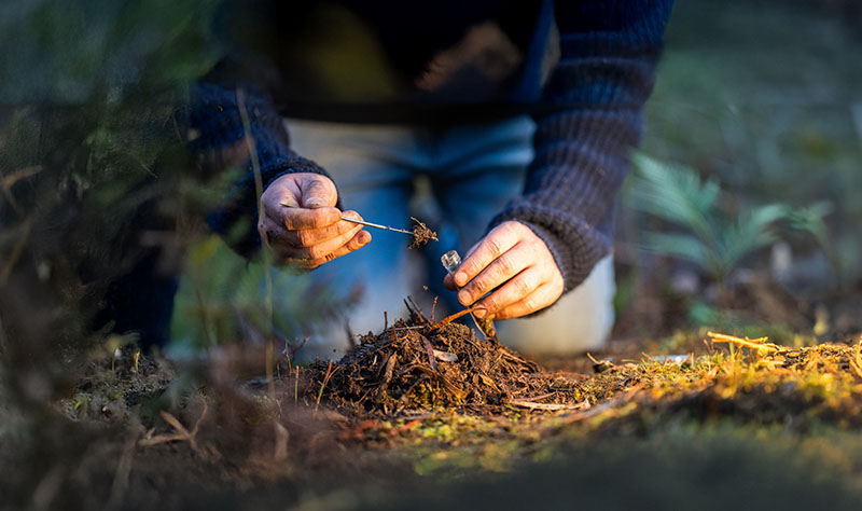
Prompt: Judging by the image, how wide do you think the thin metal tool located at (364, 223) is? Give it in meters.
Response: 0.003 m

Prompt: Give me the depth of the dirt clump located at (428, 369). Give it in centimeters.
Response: 85.3 cm

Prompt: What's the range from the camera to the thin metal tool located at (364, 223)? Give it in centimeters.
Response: 88.4 cm

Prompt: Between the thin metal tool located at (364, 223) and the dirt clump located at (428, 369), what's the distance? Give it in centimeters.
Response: 15.4 cm

